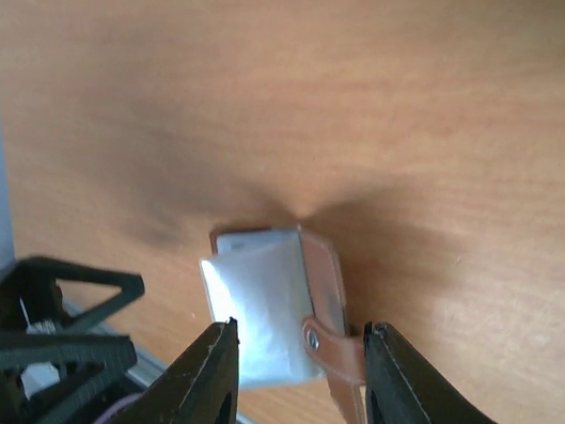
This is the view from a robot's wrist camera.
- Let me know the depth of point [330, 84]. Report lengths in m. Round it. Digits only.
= 0.23
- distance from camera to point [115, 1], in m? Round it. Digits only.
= 0.34
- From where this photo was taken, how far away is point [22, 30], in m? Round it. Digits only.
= 0.46
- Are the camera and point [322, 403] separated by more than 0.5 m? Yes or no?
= no
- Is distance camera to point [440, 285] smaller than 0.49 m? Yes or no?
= yes
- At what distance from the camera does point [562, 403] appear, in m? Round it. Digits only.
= 0.19
